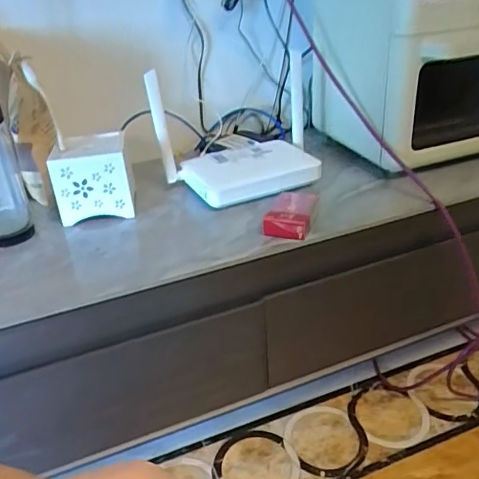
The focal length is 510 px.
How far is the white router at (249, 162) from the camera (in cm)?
76.2
